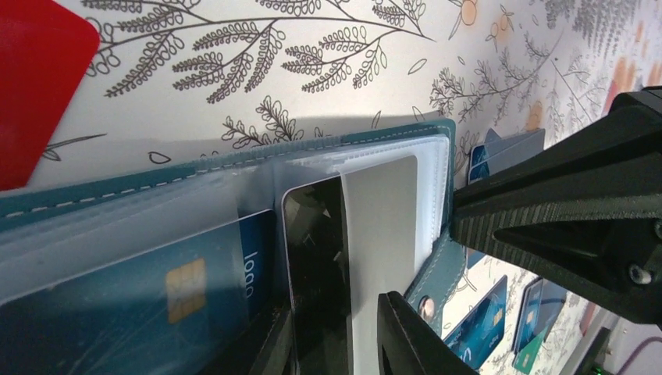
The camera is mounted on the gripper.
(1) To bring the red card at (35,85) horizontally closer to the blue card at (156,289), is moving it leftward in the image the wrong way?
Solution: yes
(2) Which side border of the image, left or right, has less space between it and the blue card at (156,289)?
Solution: left
